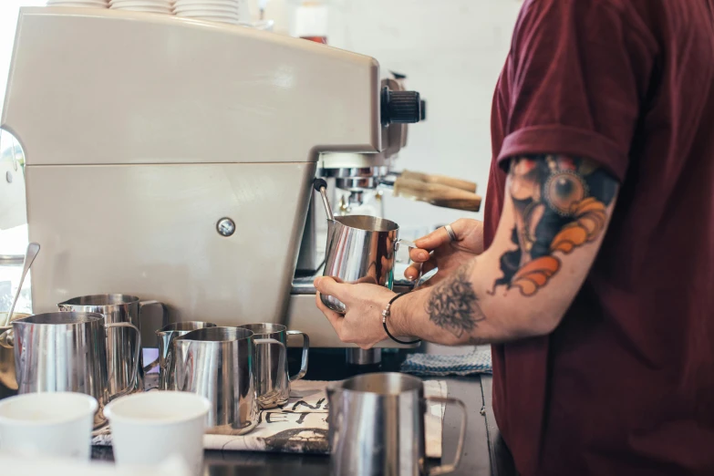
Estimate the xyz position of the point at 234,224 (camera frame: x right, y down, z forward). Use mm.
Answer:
(-196, -21, 1162)

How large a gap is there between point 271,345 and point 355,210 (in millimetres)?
1359

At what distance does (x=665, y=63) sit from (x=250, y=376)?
603 mm

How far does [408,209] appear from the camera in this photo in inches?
129

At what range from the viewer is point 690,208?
765 mm

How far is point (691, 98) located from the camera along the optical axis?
76cm

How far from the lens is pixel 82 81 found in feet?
3.77

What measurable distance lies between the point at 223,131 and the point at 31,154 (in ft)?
1.05

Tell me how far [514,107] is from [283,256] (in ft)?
1.71

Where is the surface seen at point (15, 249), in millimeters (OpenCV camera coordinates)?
(-647, 22, 1374)

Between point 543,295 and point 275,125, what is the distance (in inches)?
22.1

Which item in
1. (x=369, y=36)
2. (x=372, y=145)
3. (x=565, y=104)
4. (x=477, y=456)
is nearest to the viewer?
(x=565, y=104)

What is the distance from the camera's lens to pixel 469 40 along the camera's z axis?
3.16 meters

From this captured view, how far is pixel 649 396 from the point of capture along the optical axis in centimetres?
78

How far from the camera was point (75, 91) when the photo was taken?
115 centimetres

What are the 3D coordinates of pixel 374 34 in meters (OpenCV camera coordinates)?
(0.08, -0.91, 3.22)

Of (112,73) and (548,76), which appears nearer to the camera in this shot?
(548,76)

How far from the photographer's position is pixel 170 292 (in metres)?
1.18

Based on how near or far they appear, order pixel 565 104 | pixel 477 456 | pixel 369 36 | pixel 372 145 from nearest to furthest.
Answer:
1. pixel 565 104
2. pixel 477 456
3. pixel 372 145
4. pixel 369 36

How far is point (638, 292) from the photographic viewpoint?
2.54 feet

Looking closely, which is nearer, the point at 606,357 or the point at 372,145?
the point at 606,357

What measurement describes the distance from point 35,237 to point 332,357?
58 cm

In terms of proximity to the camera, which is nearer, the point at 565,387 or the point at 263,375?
the point at 565,387
